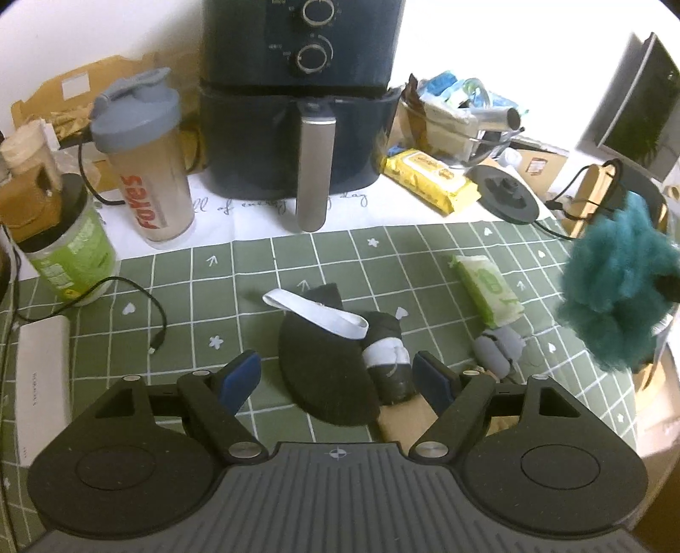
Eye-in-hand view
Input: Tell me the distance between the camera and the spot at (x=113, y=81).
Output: ~0.430 meters
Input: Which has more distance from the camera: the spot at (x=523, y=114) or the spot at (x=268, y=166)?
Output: the spot at (x=523, y=114)
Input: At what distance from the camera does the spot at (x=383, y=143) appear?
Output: ~0.389 meters
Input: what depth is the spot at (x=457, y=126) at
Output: ~0.396 meters
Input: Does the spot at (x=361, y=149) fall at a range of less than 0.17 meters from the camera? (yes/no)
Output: no
